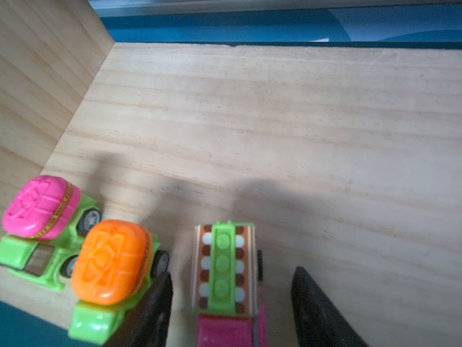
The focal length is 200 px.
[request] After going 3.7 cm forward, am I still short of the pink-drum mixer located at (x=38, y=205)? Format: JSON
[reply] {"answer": false}
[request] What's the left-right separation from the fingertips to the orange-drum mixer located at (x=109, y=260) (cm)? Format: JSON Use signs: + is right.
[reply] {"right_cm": -4.5}
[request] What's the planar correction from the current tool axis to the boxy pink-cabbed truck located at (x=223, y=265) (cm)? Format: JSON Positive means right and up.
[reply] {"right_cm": 0.0, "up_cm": 2.3}
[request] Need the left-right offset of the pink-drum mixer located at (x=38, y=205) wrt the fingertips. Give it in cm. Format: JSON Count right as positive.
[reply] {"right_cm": -8.9}
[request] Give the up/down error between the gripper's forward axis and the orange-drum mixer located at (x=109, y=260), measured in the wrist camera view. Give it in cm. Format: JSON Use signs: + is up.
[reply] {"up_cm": 2.1}
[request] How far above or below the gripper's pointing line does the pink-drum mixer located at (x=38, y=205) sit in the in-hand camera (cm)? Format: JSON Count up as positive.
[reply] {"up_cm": 2.9}
